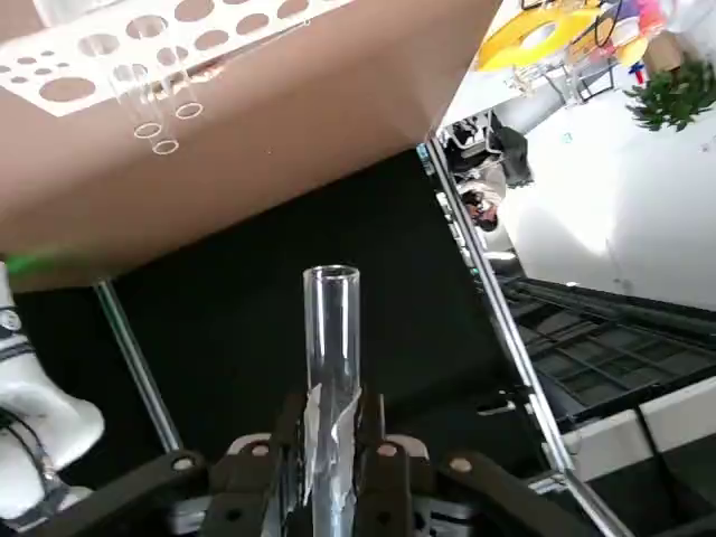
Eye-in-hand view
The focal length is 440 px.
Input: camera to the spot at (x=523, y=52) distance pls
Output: Estimated at 31.2 inches.
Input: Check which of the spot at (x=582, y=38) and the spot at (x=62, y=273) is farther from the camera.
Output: Farther: the spot at (x=62, y=273)
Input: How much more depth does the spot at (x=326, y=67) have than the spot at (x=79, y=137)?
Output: The spot at (x=326, y=67) is 3.7 inches farther back.
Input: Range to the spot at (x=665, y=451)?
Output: Looks like 122.6 inches.
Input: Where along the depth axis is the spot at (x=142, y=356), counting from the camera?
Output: The camera is 56.4 inches from the spot at (x=142, y=356).
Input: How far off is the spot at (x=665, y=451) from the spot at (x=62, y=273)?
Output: Around 150.0 inches, point to point.
